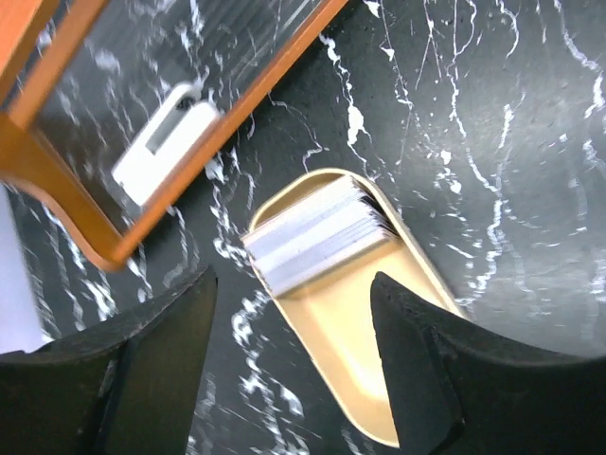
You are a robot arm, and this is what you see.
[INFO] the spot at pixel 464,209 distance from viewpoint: 0.255 m
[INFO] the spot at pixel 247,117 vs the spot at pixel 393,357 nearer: the spot at pixel 393,357
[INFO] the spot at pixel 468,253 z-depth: 0.257 m
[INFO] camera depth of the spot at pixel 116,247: 0.324 m
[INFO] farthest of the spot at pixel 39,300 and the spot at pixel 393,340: the spot at pixel 39,300
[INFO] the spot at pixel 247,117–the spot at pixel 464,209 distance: 0.179 m
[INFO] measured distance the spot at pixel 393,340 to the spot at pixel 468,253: 0.171 m
